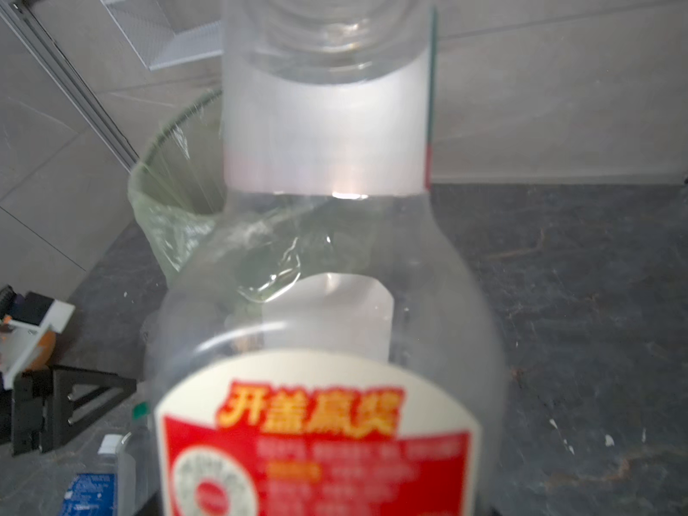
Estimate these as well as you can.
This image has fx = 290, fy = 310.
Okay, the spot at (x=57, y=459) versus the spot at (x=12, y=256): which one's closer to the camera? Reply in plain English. Measured from the camera, the closer of the spot at (x=57, y=459) and the spot at (x=12, y=256) is the spot at (x=57, y=459).
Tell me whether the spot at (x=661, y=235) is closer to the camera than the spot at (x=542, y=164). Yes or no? Yes.
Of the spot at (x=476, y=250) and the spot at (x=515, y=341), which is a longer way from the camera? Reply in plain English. When the spot at (x=476, y=250) and the spot at (x=515, y=341) are compared by camera distance, the farther is the spot at (x=476, y=250).
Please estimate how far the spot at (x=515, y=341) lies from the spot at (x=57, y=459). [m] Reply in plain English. The spot at (x=515, y=341) and the spot at (x=57, y=459) are 0.667 m apart.
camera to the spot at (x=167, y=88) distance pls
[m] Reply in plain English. Along the camera's viewing axis, the spot at (x=167, y=88) is 0.589 m out.
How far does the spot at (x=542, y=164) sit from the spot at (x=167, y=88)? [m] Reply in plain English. Between the spot at (x=167, y=88) and the spot at (x=542, y=164), the distance is 0.760 m.
